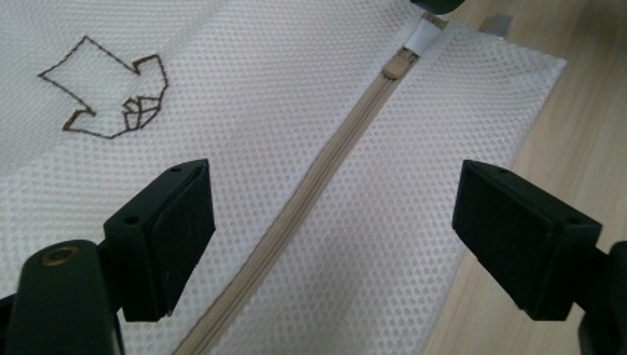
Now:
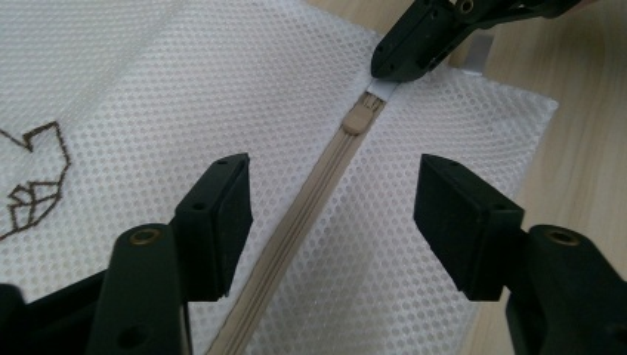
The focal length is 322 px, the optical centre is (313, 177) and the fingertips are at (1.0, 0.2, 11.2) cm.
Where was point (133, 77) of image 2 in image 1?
[218, 24]
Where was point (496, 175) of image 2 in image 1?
[509, 118]
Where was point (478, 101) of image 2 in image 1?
[499, 59]
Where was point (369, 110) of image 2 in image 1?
[405, 61]
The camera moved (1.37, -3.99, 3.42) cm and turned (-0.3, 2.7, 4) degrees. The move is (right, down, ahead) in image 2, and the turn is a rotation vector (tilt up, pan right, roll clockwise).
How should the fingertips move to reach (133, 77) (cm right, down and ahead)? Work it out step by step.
Match in image 1: (218, 24)
Lens distortion: small
Without the rotation = (218, 24) rotated by (0.3, -2.7, -4) degrees = (190, 27)
Shift in x = 190 - 133 = 57 px
Pixels from centre = 190 - 313 = -123 px
Depth = (focal length * move right - pixels from centre * move ahead) / shift = (322 * 1.37 - (-123) * 3.42) / 57 = (441.14 - (-420.66)) / 57 = 861.8 / 57 = 15.1 cm
Right of the camera = (x - centre x) * depth / focal length = (133 - 313) * 15.1 / 322 = -8.4 cm
Down from the camera = (y - centre y) * depth / focal length = (77 - 177) * 15.1 / 322 = -4.7 cm
From the fingertips = (right, down, depth) - fingertips = (-8.4, -4.7, 15.1) - (1.0, 0.2, 11.2) = (-9.4, -4.9, 3.9) cm
Between the fingers? no
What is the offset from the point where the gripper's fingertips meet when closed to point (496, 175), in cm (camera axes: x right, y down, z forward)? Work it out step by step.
Match in image 1: (509, 118)
Lens distortion: small
Without the rotation = (509, 118) rotated by (0.3, -2.7, -4) degrees = (484, 105)
Shift in y = 105 - 175 = -70 px
Pixels from centre = 105 - 177 = -72 px
Depth = (focal length * move down - pixels from centre * move ahead) / shift = (322 * (-3.99) - (-72) * 3.42) / (-70) = (-1284.78 - (-246.24)) / (-70) = -1038.54 / (-70) = 14.8 cm
Right of the camera = (x - centre x) * depth / focal length = (496 - 313) * 14.8 / 322 = 8.4 cm
Down from the camera = (y - centre y) * depth / focal length = (175 - 177) * 14.8 / 322 = -0.1 cm
From the fingertips = (right, down, depth) - fingertips = (8.4, -0.1, 14.8) - (1.0, 0.2, 11.2) = (7.4, -0.3, 3.6) cm
Between the fingers? no
